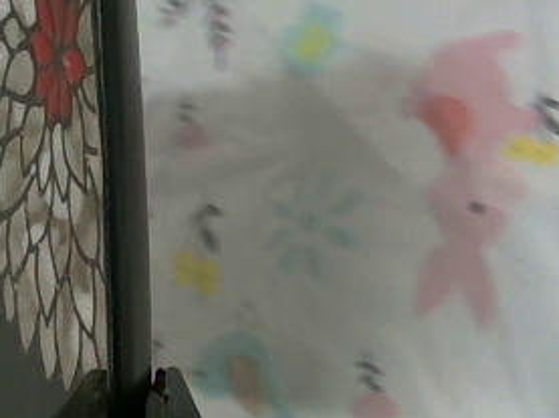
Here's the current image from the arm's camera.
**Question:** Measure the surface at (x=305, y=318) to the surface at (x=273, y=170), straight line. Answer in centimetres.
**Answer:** 5.2 cm

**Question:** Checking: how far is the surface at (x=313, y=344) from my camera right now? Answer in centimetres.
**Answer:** 25.7 cm

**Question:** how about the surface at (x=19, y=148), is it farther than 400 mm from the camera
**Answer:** No

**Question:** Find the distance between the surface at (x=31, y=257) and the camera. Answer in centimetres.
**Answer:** 18.4 cm

